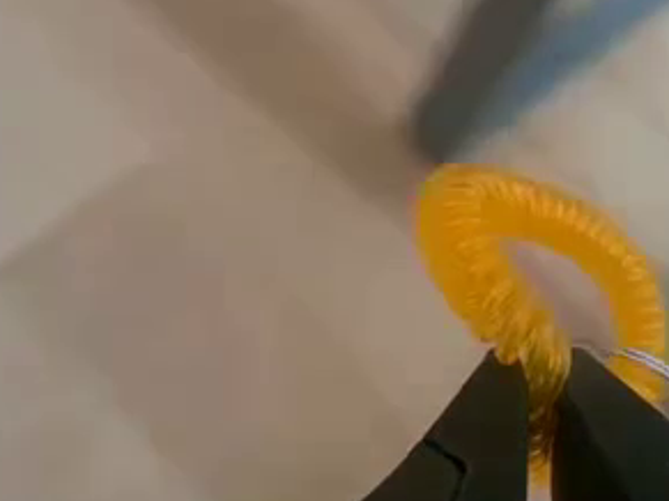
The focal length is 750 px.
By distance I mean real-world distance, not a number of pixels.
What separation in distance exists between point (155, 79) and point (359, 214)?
57mm

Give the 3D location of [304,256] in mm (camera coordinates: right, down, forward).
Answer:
(-6, 1, 176)

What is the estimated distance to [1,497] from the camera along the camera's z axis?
148mm

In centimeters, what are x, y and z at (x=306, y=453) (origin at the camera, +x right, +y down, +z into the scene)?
(-0.5, 4.3, 16.0)

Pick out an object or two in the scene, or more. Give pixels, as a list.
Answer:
- yellow coil (539, 281)

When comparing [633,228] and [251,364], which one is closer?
[251,364]

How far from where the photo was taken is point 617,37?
0.729ft

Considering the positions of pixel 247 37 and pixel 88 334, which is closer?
pixel 88 334

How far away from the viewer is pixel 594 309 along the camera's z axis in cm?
18.6

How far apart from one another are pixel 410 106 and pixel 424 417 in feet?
0.27

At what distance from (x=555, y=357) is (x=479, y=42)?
0.08 m

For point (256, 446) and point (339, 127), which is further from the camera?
point (339, 127)

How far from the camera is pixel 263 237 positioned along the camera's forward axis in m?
0.17

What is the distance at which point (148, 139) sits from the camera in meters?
0.18

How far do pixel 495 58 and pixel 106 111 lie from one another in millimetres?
88

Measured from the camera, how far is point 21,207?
168 mm

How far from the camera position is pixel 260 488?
0.16 metres

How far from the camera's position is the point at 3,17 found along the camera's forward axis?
182 mm
